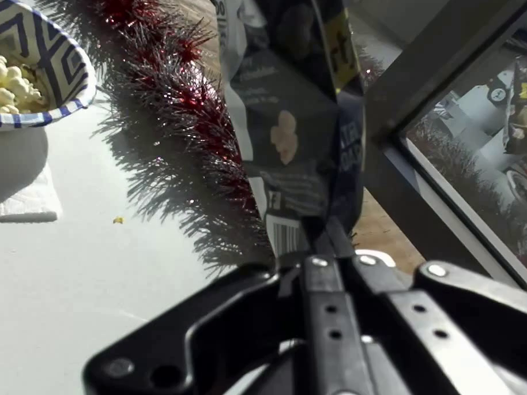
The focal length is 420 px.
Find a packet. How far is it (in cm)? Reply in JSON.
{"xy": [289, 56], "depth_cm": 13.8}
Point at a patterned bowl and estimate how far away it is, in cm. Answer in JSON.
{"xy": [27, 38], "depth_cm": 32.2}
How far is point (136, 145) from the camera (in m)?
0.351
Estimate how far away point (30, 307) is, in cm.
22.1
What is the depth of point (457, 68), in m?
0.484
